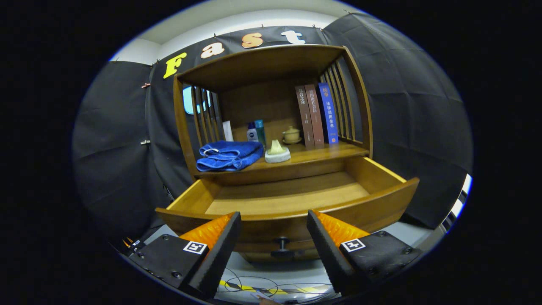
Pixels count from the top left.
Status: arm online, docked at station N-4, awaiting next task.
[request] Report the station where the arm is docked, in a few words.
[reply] Station N-4
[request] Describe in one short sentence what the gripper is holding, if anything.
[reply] The gripper is not holding anything.
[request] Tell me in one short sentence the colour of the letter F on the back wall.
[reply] The letter F is yellow.
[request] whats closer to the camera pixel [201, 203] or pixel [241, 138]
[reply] pixel [201, 203]
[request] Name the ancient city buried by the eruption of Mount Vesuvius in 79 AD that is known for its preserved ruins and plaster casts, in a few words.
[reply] Pompeii
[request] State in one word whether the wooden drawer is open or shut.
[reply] Open
